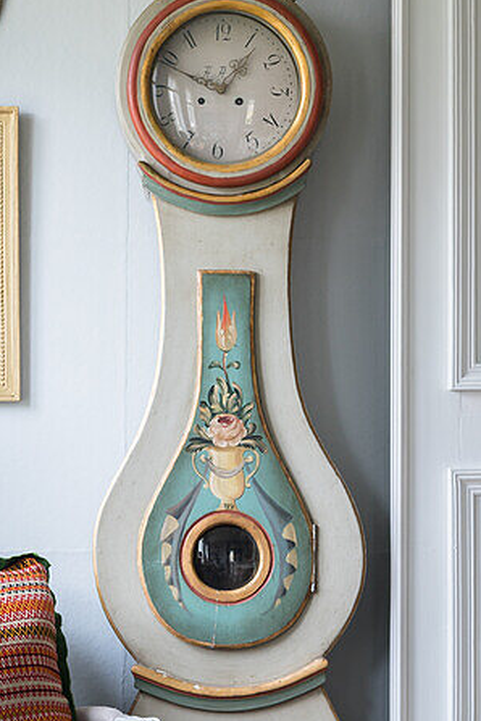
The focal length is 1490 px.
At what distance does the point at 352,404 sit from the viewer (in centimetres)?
298

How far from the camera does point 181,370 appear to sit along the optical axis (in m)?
2.80

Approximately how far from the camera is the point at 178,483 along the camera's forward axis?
9.10 feet

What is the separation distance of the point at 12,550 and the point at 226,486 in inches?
18.9

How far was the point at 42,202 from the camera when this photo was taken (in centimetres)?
296

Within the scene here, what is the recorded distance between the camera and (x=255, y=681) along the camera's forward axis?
9.07ft

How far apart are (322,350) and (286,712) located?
72cm

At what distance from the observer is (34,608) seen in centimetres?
265

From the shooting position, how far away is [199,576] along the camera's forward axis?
2767 millimetres

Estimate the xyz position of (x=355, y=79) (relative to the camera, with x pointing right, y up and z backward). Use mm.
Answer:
(227, 552, -3023)

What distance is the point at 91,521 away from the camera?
2.95m

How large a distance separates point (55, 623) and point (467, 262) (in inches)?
40.2

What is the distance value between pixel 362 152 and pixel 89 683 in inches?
46.6

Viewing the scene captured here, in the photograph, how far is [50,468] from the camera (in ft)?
9.66

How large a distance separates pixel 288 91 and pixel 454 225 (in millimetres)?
400

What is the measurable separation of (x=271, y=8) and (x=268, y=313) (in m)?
0.56

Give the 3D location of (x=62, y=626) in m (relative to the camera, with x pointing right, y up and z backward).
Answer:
(-0.35, -0.53, -2.92)

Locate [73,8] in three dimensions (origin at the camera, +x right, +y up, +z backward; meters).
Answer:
(-0.33, 0.69, -2.99)
